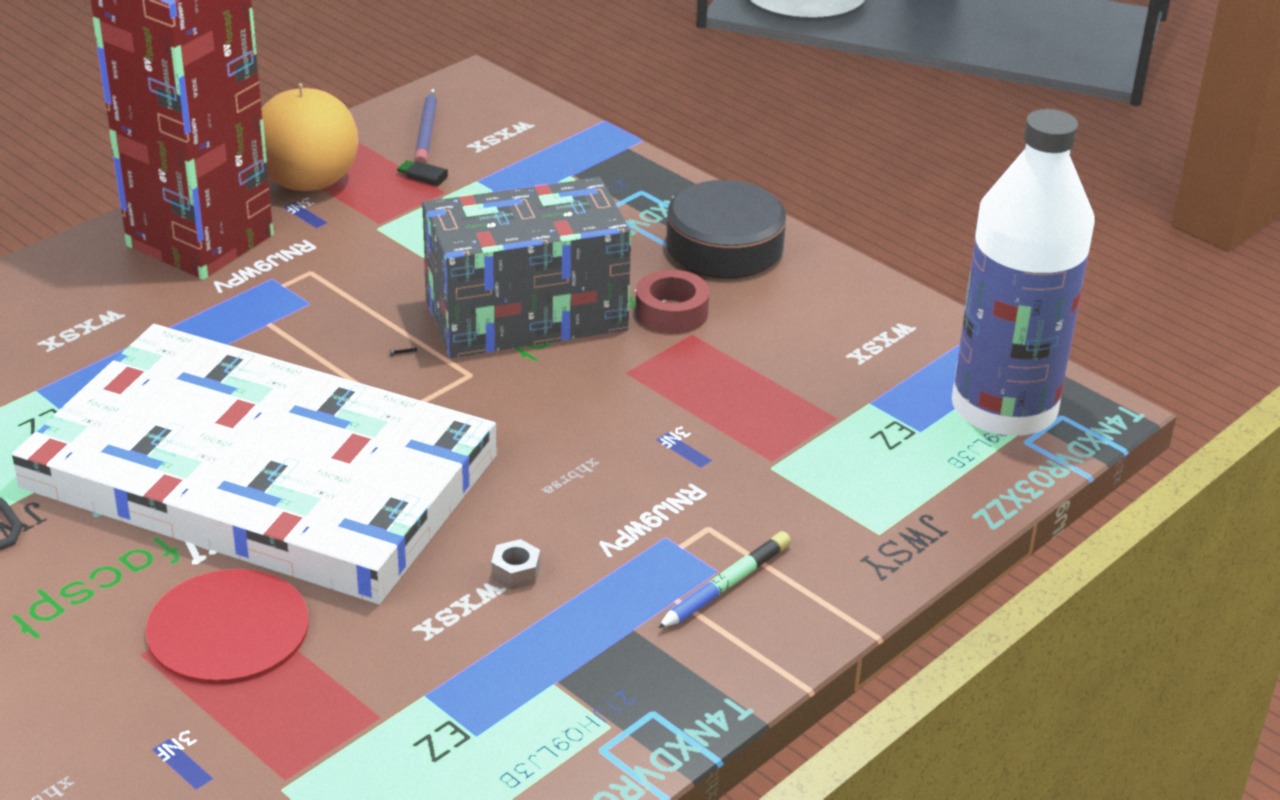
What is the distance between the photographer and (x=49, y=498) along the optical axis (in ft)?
4.08

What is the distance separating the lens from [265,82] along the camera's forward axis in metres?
3.13

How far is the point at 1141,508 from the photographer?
3.608 ft

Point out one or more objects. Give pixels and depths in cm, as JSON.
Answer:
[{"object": "nut", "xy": [515, 556], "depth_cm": 120.6}, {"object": "plug", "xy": [423, 172], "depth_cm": 154.5}]

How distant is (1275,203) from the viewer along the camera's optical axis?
9.375ft

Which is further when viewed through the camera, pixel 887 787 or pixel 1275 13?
pixel 1275 13

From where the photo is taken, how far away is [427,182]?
5.067 feet

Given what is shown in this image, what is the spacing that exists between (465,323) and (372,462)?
0.15 meters

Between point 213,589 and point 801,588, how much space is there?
0.34 m

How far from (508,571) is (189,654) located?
18.4 centimetres

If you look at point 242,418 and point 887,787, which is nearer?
point 887,787

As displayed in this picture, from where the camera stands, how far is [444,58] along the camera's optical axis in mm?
3204

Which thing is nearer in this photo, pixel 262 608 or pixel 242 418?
pixel 262 608

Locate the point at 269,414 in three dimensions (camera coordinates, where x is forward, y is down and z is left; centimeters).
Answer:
(127.3, 0.9, 22.9)

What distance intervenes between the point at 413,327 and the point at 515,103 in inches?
12.57

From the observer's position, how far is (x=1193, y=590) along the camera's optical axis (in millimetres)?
1179

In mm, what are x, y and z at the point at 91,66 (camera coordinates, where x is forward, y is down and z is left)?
(3153, -511, 841)

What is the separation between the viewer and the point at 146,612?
1168 millimetres
